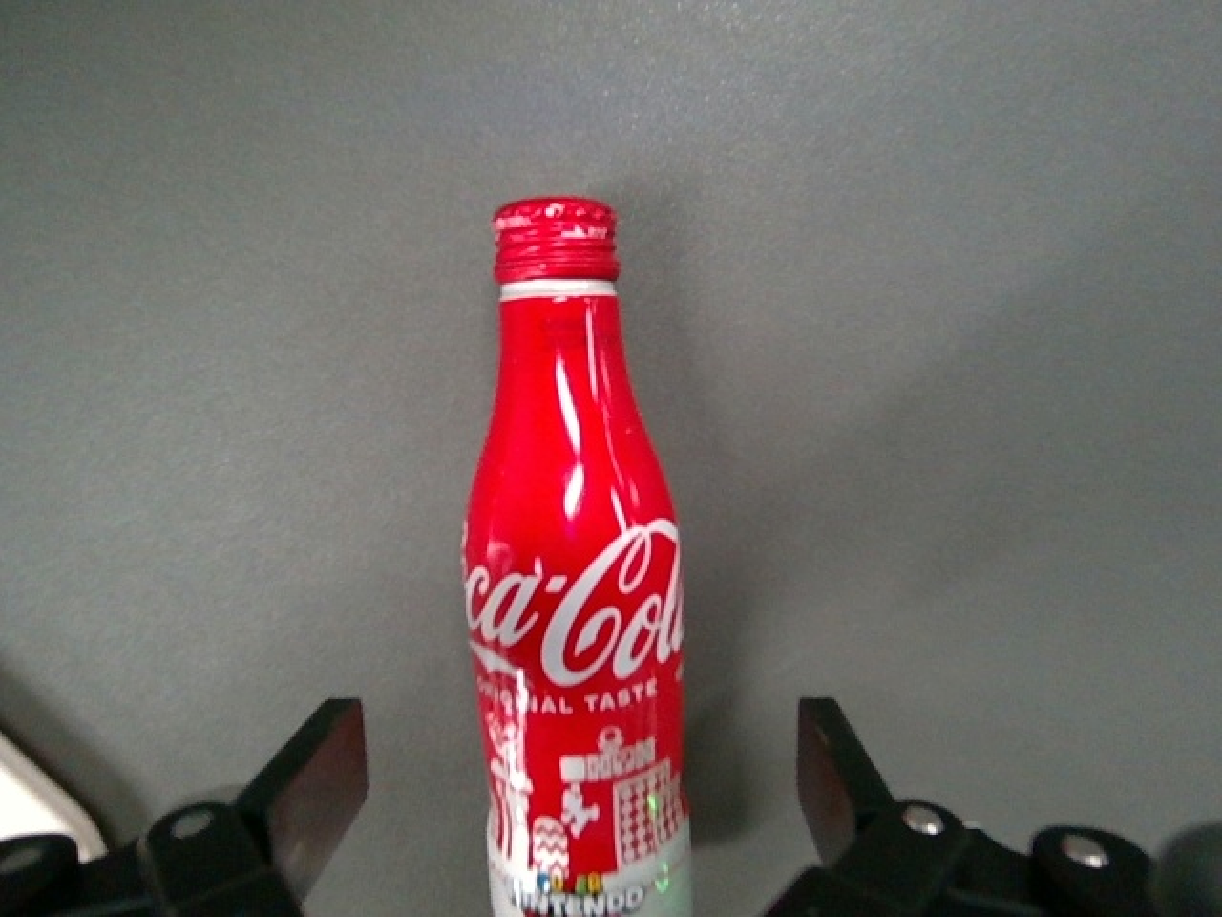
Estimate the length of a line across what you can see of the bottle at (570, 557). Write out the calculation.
Actual size ≈ 4.7 cm
Edge pixels: (465, 561), (681, 554)
Apparent size = sqrt((681 - 465)^2 + (561 - 554)^2) = 216 px
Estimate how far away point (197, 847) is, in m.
0.091
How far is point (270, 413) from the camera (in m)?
0.197
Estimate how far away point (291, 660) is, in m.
0.207
